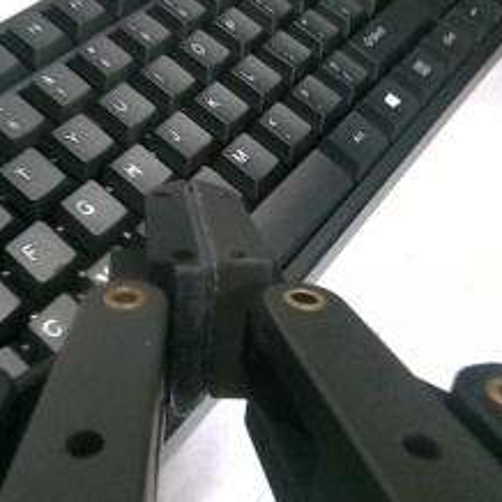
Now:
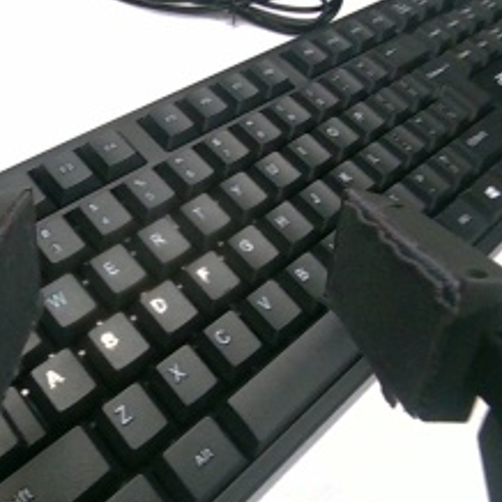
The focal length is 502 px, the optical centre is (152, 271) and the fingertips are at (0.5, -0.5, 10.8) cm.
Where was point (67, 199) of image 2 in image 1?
out of view
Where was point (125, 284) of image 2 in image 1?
out of view
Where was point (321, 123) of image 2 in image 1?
[184, 38]
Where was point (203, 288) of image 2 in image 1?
[29, 270]
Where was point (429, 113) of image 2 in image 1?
[318, 12]
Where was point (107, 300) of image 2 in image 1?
out of view
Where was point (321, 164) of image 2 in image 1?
[182, 91]
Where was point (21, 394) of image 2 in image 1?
out of view
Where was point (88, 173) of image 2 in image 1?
out of view
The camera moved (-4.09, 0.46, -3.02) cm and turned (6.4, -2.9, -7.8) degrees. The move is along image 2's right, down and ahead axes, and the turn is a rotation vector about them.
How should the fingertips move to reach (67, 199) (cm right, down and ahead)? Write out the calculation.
Match in image 1: out of view, so can't triangulate
Estimated depth ≈ 16.7 cm
Right of the camera = (x - centre x) × depth / focal length = (67 - 152) × 16.7 / 502 = -2.8 cm
Down from the camera = (y - centre y) × depth / focal length = (199 - 271) × 16.7 / 502 = -2.4 cm
Offset = (right, down, depth) - fingertips = (-2.8, -2.4, 16.7) - (0.5, -0.5, 10.8) = (-3.3, -1.9, 5.9) cm
Between the fingers? no
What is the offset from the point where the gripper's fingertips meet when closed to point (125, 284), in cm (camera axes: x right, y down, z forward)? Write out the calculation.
Match in image 1: out of view, so can't triangulate
Estimated depth ≈ 15.1 cm
Right of the camera = (x - centre x) × depth / focal length = (125 - 152) × 15.1 / 502 = -0.8 cm
Down from the camera = (y - centre y) × depth / focal length = (284 - 271) × 15.1 / 502 = 0.4 cm
Offset = (right, down, depth) - fingertips = (-0.8, 0.4, 15.1) - (0.5, -0.5, 10.8) = (-1.3, 0.9, 4.3) cm
Between the fingers? no
